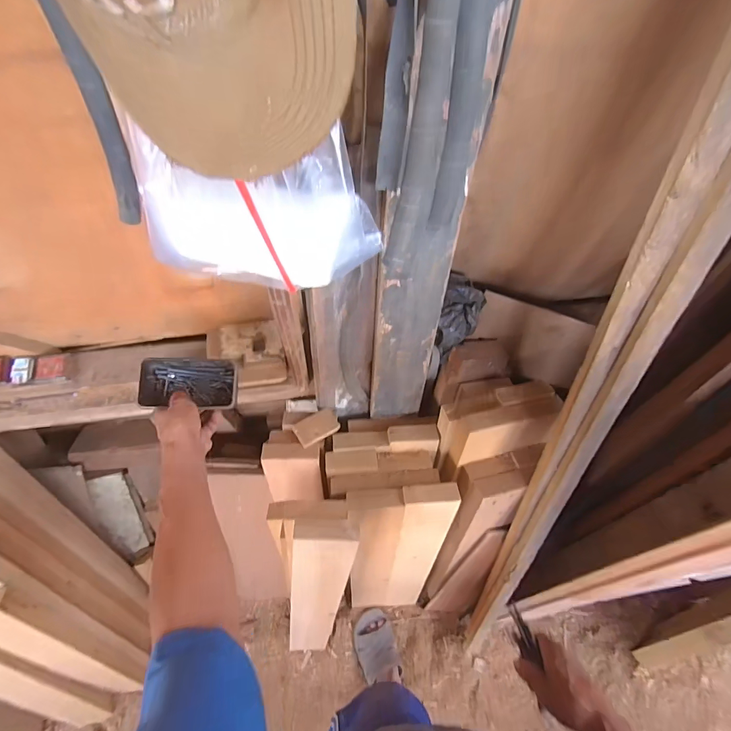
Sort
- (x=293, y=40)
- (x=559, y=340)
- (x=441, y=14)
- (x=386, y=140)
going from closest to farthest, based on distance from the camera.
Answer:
(x=293, y=40) < (x=441, y=14) < (x=386, y=140) < (x=559, y=340)

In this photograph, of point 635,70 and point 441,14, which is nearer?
point 441,14

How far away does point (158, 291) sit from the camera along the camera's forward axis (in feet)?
2.204

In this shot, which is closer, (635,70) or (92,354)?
(635,70)

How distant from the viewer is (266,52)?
19.5cm

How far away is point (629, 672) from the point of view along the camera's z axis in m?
1.186

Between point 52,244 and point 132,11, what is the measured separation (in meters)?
0.513

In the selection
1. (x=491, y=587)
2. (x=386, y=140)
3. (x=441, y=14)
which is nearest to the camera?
(x=441, y=14)

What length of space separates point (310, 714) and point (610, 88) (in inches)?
58.62

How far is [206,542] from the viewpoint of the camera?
0.442 m

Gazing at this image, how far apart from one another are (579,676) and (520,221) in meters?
0.618

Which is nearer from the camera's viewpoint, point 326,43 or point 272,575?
point 326,43

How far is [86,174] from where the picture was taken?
1.552ft

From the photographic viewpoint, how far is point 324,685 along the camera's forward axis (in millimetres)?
1094

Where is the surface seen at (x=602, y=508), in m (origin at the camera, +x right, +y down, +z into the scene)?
(0.441, 0.269, 0.720)

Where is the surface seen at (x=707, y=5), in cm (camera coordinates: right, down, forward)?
(32.5, -34.1, 37.6)

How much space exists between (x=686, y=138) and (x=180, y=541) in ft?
2.040

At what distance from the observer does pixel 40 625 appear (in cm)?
74.4

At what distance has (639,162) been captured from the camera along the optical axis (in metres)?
0.519

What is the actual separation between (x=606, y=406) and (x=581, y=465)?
133mm

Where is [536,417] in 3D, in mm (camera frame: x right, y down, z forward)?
(302, 93, 685)

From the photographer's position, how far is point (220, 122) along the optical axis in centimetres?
22.3

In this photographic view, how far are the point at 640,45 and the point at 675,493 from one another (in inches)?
23.45
